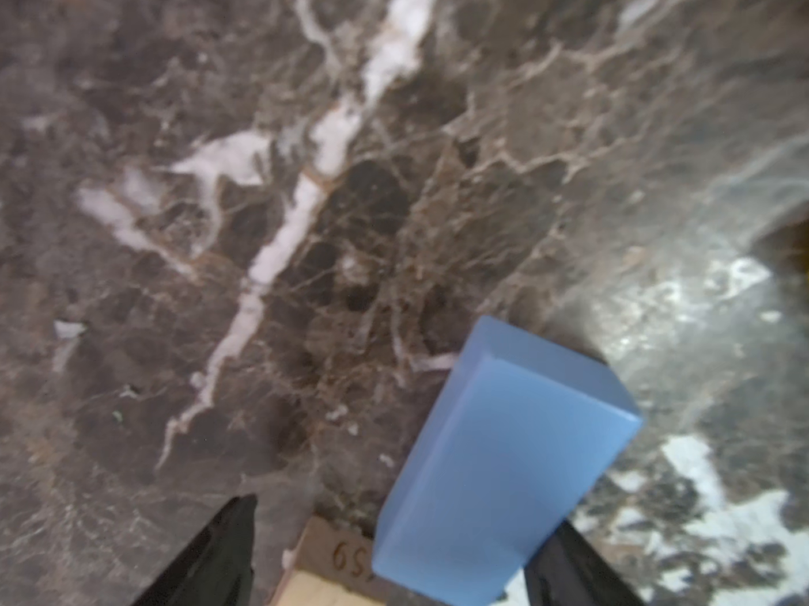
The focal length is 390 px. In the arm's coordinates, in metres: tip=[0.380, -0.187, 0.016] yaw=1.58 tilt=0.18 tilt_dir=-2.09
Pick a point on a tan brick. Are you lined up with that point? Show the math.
Tan brick: at (325, 596)
Where the gripper would land: (386, 518)
Error right in the picture ~ -0.014 m
Error up in the picture ~ -0.017 m
Picture right, in the arm's axes = (cos(yaw), sin(yaw)) = (cos(1.58), sin(1.58)) = (-0.009, 1.000)
Picture up, in the arm's axes = (-sin(yaw), cos(yaw)) = (-1.000, -0.009)
Move = error right * picture right + error up * picture up = -0.014 * (-0.009, 1.000) + (-0.017) * (-1.000, -0.009) = (0.017, -0.014) m
New position = tip + move = (0.380, -0.187) + (0.017, -0.014) = (0.397, -0.201) m
Distance to move = sqrt(0.017**2 + (-0.014)**2) = 0.022 m
Lined up (within 0.02 m)? 0.022 >= 0.02, so no
